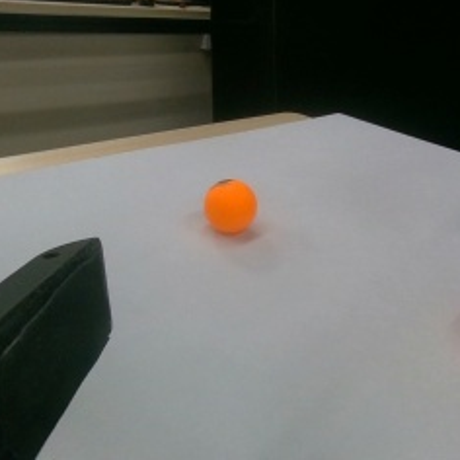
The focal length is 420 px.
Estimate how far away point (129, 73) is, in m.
1.57
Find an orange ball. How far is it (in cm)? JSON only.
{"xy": [230, 203], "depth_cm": 30.4}
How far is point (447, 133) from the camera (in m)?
0.97
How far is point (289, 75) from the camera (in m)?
1.42
